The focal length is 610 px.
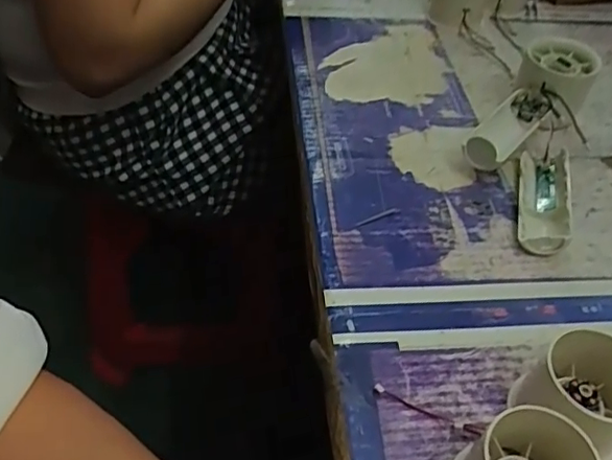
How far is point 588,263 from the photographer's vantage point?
39.9cm

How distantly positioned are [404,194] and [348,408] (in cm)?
16.9

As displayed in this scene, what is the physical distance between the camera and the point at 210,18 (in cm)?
61.0

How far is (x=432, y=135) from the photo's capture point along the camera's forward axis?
1.562ft

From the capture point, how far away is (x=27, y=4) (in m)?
0.53

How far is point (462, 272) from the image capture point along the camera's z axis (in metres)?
0.39

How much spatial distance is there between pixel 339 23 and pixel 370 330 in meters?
0.35

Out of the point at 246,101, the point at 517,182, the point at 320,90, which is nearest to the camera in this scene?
the point at 517,182

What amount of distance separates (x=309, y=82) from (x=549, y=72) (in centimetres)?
19.3

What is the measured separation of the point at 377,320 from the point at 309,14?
35.1 cm

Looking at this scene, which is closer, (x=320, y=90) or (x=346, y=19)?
(x=320, y=90)

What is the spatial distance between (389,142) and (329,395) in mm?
217

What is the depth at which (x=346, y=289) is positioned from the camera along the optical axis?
37.3 centimetres

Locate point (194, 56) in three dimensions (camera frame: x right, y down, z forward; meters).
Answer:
(-0.118, -0.183, 0.644)

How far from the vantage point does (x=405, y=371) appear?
0.34 meters

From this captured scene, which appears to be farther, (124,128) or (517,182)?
(124,128)

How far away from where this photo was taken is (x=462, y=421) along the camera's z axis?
12.55 inches

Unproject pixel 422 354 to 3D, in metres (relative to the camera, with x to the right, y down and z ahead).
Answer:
(0.066, 0.071, 0.345)

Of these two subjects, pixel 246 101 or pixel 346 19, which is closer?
pixel 346 19

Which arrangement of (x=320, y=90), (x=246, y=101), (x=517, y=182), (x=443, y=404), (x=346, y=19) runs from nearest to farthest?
(x=443, y=404) → (x=517, y=182) → (x=320, y=90) → (x=346, y=19) → (x=246, y=101)

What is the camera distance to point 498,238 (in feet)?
1.34

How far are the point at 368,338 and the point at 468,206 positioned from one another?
5.39 inches

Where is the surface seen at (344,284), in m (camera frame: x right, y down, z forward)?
(0.024, 0.034, 0.376)
